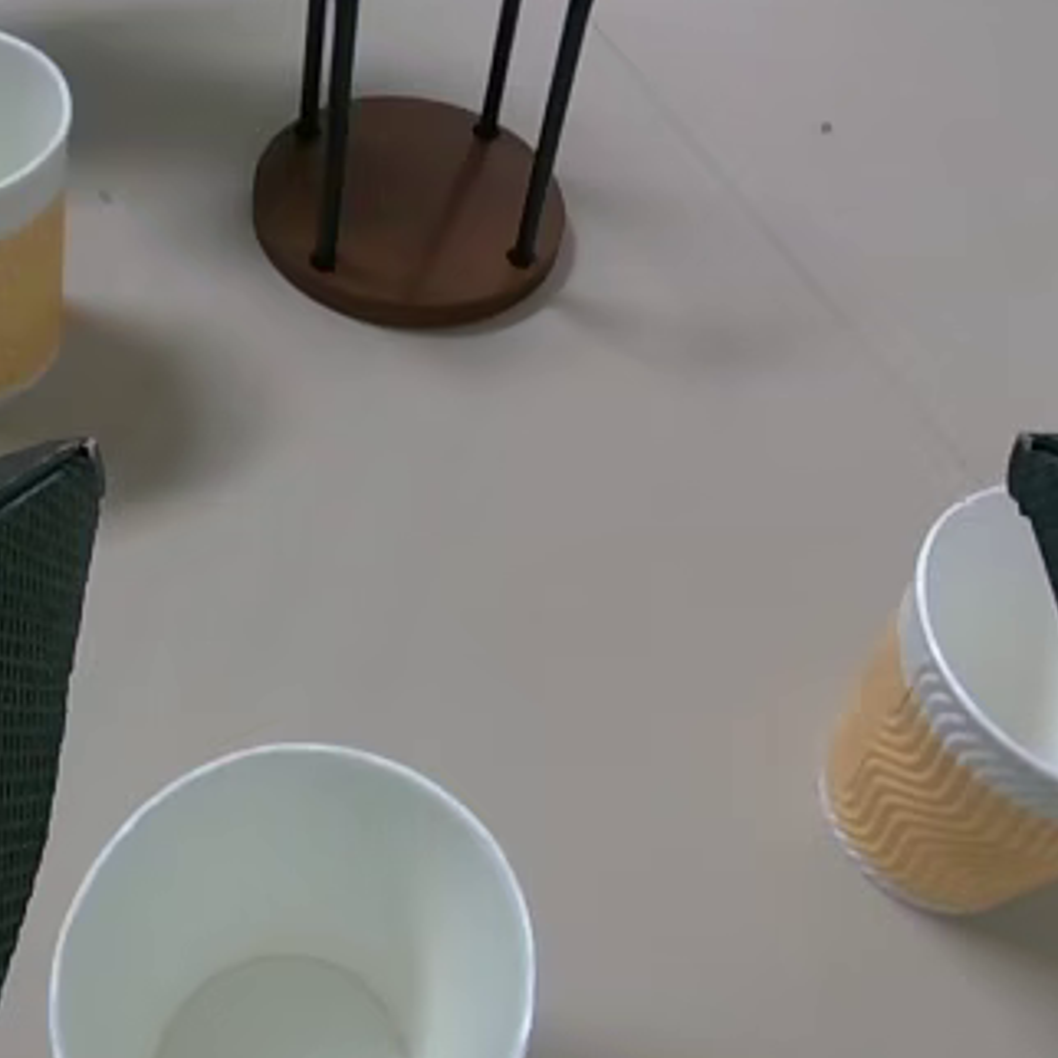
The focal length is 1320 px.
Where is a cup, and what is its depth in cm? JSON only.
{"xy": [297, 951], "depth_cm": 27.6}
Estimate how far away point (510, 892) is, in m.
0.213
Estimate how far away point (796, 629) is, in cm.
35.6
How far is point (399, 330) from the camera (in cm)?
41.1
